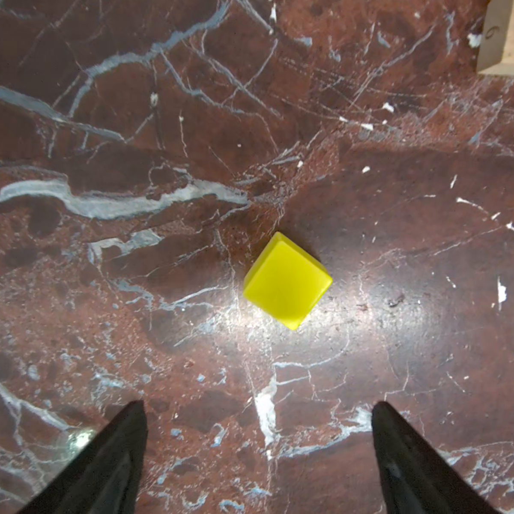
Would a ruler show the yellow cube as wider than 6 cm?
No
